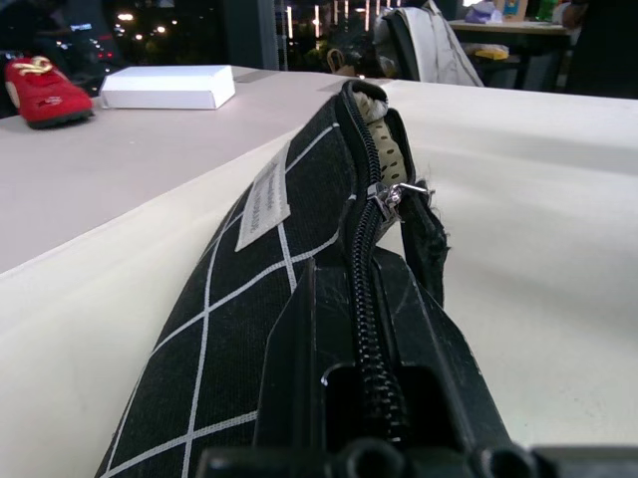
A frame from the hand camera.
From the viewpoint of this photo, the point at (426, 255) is 0.102 m away.
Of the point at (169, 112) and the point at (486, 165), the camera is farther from the point at (169, 112).
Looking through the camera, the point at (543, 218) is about 0.259 m away.
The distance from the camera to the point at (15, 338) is 0.185 m.
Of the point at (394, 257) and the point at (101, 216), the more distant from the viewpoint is the point at (101, 216).
